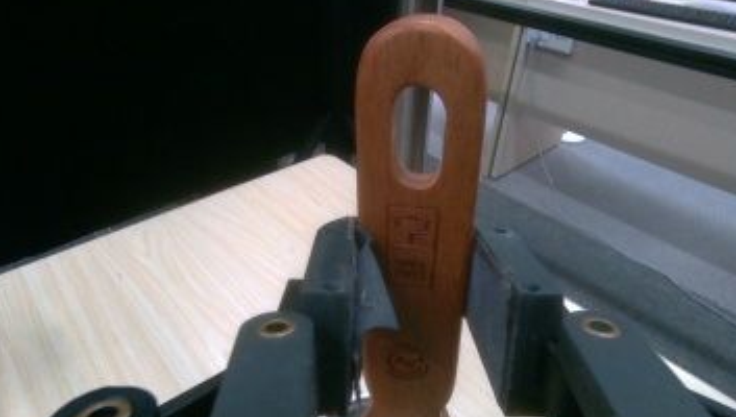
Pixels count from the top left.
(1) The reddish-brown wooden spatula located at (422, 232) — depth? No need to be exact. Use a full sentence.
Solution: Along the camera's viewing axis, the reddish-brown wooden spatula located at (422, 232) is 4 inches out.
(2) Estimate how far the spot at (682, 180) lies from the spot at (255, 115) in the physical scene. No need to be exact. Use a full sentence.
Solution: Taking depth into account, the spot at (255, 115) and the spot at (682, 180) are 83 inches apart.
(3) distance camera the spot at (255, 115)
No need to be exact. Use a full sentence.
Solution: The image puts the spot at (255, 115) at a depth of 49 inches.
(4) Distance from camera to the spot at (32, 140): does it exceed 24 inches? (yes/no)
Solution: Yes.
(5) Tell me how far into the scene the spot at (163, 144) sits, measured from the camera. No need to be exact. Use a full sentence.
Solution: From the look of it, the spot at (163, 144) is 42 inches from the camera.
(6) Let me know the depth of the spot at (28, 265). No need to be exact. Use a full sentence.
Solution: The distance between the camera and the spot at (28, 265) comes out to 22 inches.
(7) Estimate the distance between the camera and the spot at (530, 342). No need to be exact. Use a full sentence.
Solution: The estimated depth of the spot at (530, 342) from the camera is 3 inches.
